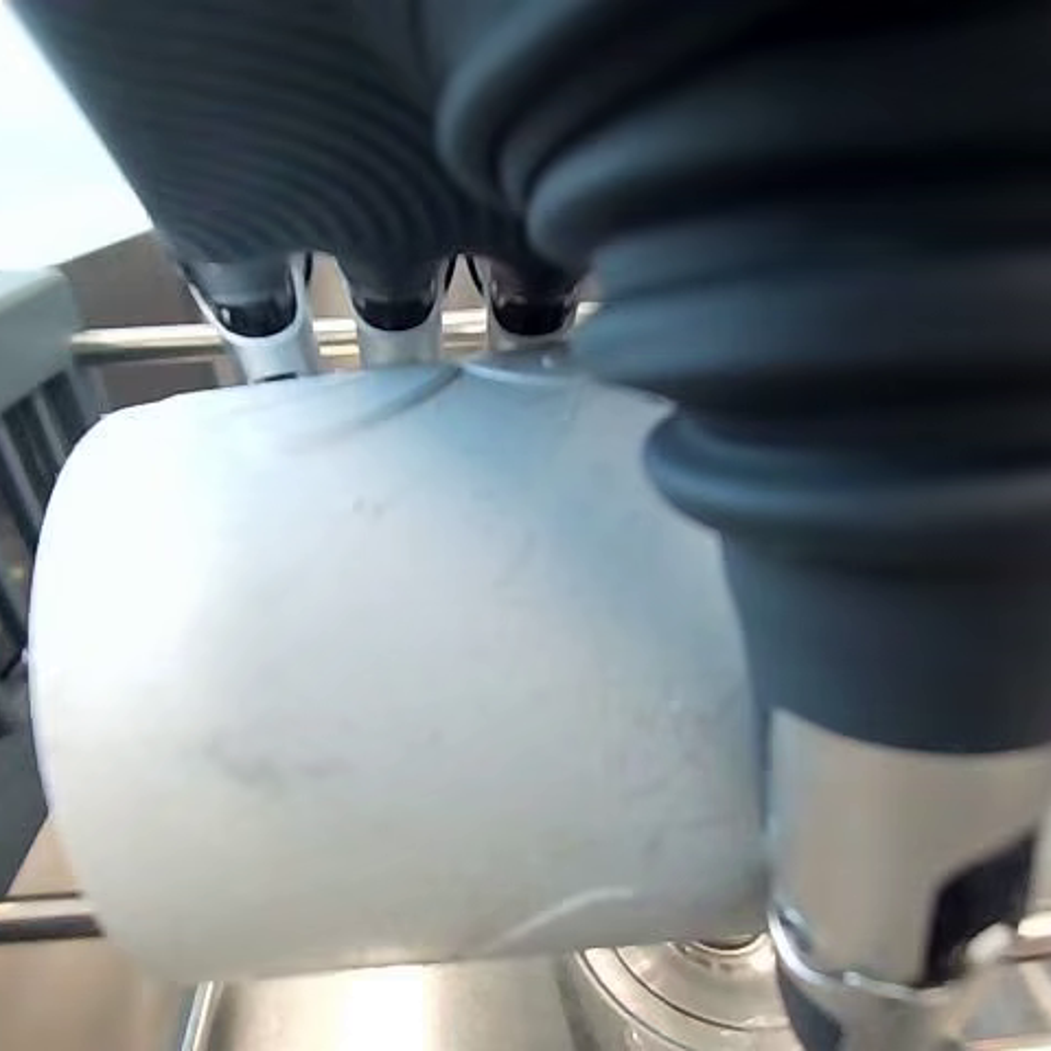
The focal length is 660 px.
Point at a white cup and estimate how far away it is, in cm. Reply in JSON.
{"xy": [384, 682], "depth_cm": 7.9}
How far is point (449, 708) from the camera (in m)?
0.079
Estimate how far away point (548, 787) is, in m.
0.079
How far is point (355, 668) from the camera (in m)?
0.079
